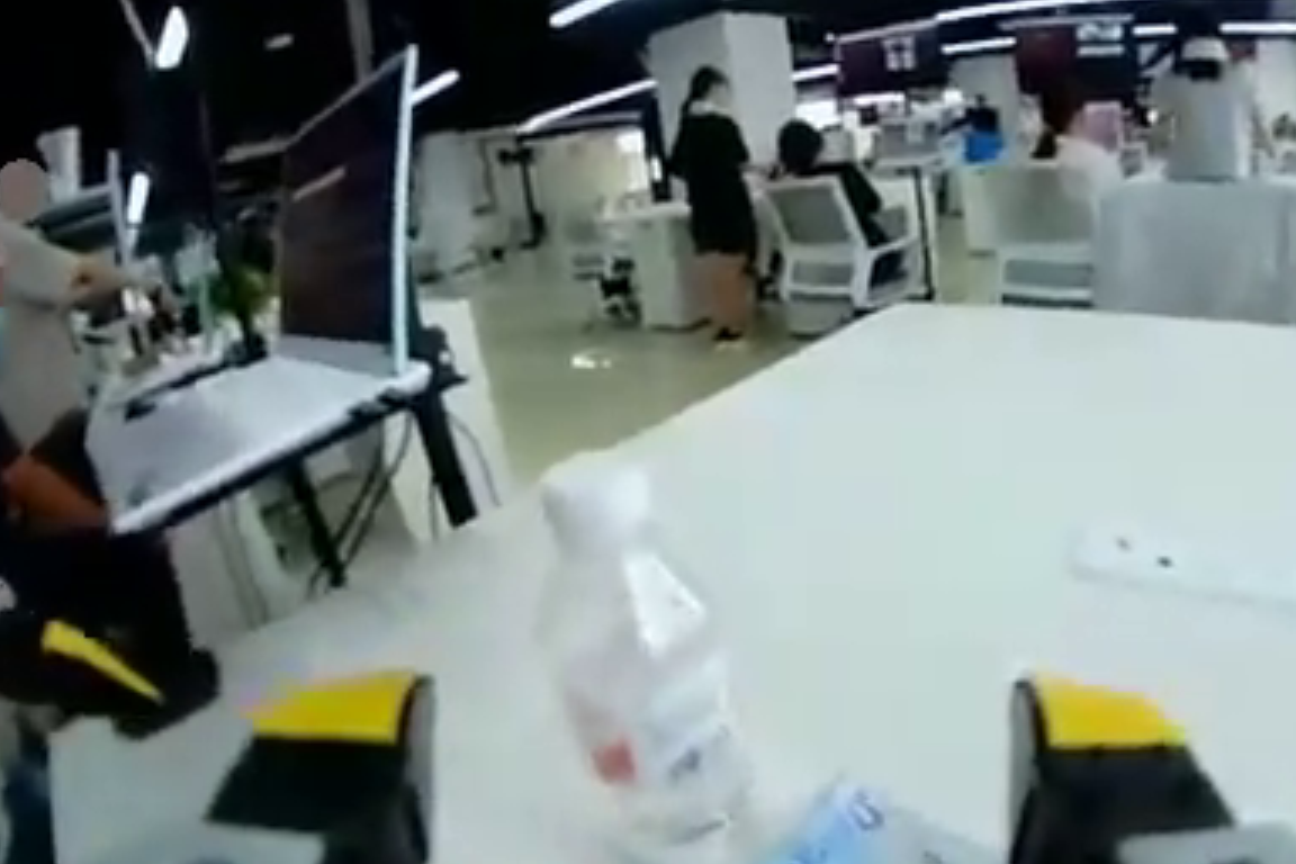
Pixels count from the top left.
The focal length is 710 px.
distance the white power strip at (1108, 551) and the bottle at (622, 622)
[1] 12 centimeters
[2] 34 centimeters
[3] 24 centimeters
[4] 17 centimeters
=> [2] 34 centimeters
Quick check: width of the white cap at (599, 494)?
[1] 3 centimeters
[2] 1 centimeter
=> [1] 3 centimeters
